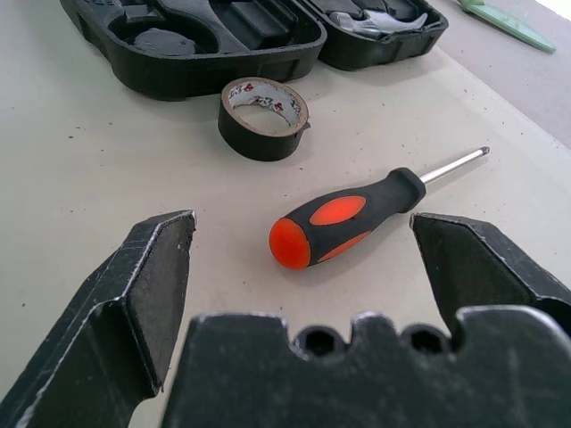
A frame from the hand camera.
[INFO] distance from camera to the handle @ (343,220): 0.15m
